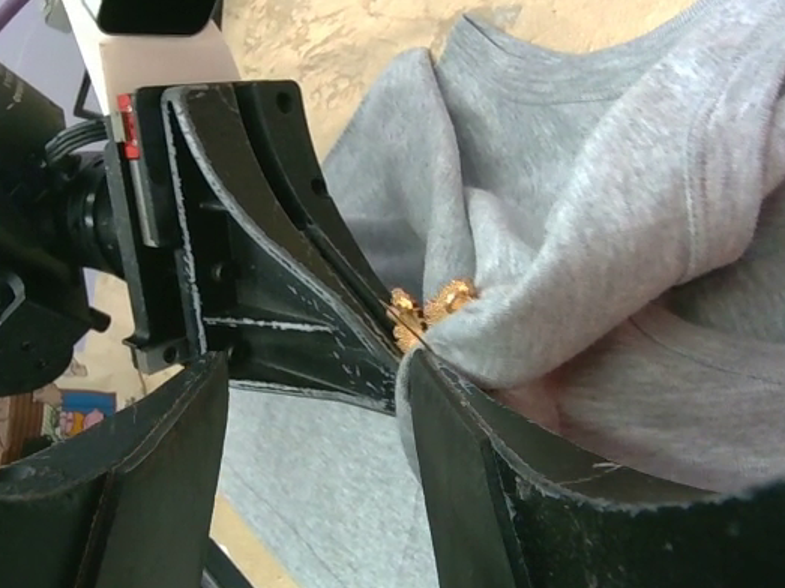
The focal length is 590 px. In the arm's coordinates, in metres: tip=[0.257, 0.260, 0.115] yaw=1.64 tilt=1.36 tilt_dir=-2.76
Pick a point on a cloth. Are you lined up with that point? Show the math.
Cloth: pixel (605, 188)
Spot straight below the gripper: (555, 396)
Error right in the picture ≈ 0.060 m
Error up in the picture ≈ 0.037 m
Picture right, in the arm's axes = (cos(yaw), sin(yaw)) = (cos(1.64), sin(1.64)) = (-0.069, 0.998)
Picture up, in the arm's axes = (-sin(yaw), cos(yaw)) = (-0.998, -0.069)
Move = error right × picture right + error up × picture up = 0.060 × (-0.069, 0.998) + 0.037 × (-0.998, -0.069) = (-0.041, 0.057) m
New position = tip + move = (0.257, 0.260) + (-0.041, 0.057) = (0.216, 0.317) m
Distance to move = √((-0.041)² + 0.057²) = 0.070 m
Lined up (within 0.02 m)? 0.070 ≥ 0.02, so no
